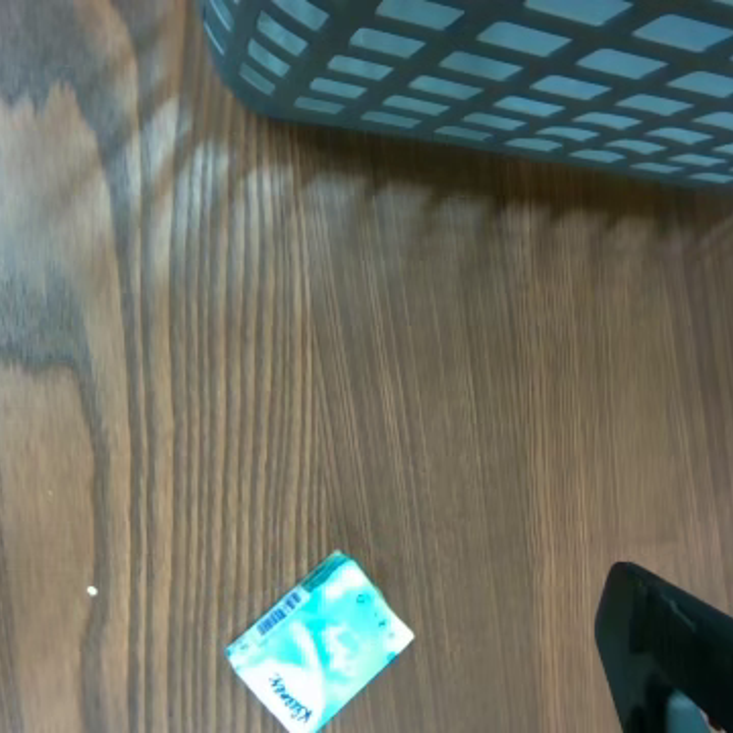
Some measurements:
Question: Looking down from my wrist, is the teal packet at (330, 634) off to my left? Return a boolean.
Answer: False

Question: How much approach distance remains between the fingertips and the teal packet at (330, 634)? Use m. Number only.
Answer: 0.151

